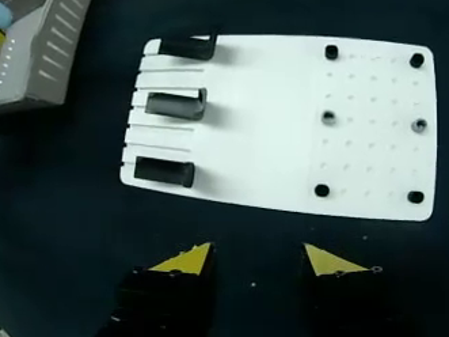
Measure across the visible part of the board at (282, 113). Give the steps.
Physical size ≈ 15.9 cm
Opposite edges: (275, 210), (289, 35)
Size in pixels = √((289 - 275)² + (210 - 35)²) = 176 px
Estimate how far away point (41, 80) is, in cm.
27.4
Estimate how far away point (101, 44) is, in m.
0.33
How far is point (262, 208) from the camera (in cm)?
24.3
